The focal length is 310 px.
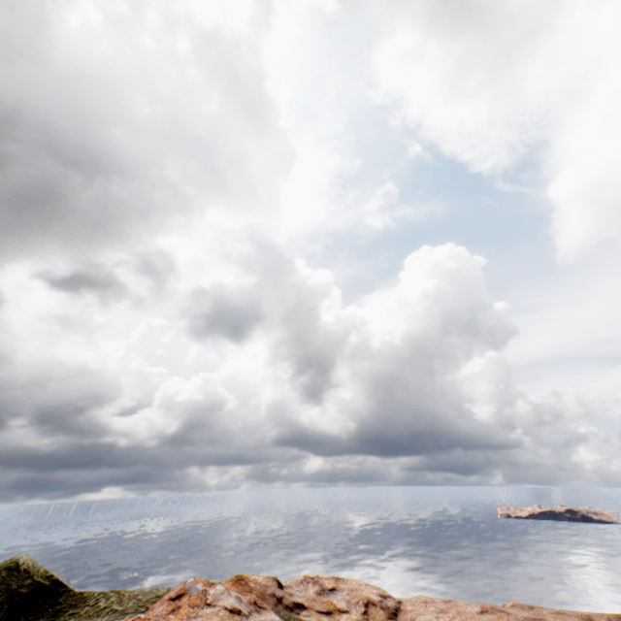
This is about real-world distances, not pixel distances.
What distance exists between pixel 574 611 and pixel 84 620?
54.4m

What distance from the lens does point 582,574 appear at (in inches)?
2995

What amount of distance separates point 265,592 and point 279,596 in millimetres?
1767

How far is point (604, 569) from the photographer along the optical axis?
79.7 metres

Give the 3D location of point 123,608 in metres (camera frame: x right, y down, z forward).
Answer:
(-14.63, 23.36, 24.31)

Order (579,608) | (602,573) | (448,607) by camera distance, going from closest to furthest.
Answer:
(448,607), (579,608), (602,573)

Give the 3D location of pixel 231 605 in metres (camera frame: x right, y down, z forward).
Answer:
(-5.55, 20.74, 21.80)

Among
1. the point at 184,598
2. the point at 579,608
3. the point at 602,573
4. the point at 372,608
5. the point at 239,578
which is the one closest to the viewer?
the point at 184,598

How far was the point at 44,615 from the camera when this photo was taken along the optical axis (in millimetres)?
23219

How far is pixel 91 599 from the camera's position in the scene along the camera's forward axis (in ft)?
82.4

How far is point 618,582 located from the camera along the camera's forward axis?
71.1 meters

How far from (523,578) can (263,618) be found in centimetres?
8469

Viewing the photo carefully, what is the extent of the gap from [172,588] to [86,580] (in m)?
77.8

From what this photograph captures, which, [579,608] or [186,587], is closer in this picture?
[186,587]

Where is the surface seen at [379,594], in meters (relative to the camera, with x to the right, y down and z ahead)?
(7.99, 32.68, 35.75)

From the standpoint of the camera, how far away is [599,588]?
223ft

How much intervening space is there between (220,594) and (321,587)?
16472 mm

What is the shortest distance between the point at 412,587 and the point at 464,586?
458 inches

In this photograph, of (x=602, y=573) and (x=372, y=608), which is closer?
(x=372, y=608)

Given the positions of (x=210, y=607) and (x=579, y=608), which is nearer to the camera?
(x=210, y=607)

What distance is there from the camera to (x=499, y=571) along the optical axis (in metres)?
79.1

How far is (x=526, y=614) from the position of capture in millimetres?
34344

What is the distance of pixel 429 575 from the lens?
76.4 m
